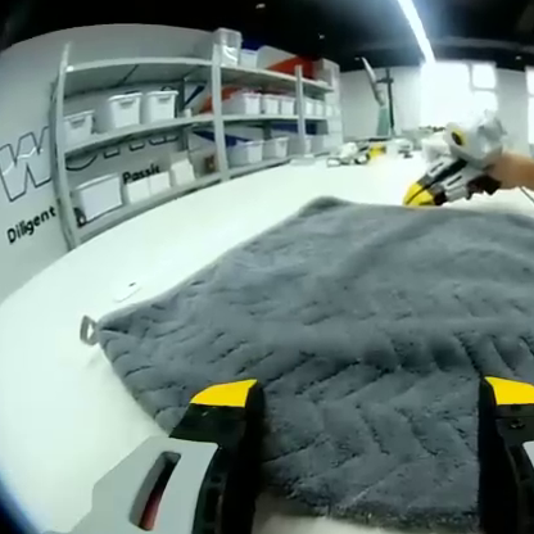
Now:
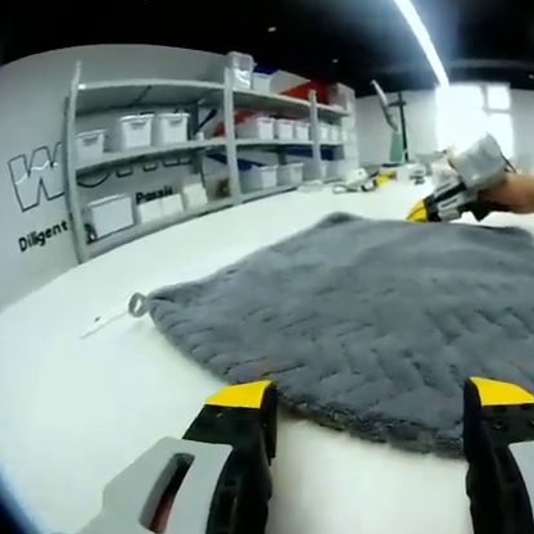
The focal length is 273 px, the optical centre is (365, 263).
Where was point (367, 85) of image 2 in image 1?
[353, 61]
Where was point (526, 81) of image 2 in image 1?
[513, 62]
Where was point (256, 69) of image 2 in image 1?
[243, 46]
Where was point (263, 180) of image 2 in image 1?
[249, 155]
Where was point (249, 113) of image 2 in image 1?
[235, 89]
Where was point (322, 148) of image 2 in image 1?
[307, 122]
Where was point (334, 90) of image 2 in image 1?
[319, 65]
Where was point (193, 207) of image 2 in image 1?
[180, 184]
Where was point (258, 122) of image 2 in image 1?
[245, 98]
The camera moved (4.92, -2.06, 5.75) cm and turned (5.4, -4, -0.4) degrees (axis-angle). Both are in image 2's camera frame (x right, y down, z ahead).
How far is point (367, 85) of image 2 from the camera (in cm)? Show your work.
Same point in image 1: (353, 61)
Lens distortion: too large to triangulate
Depth by eye ~ 485.8 cm
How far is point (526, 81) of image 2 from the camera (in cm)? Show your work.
Same point in image 1: (513, 62)
Lens distortion: too large to triangulate
Depth by eye ~ 411.4 cm
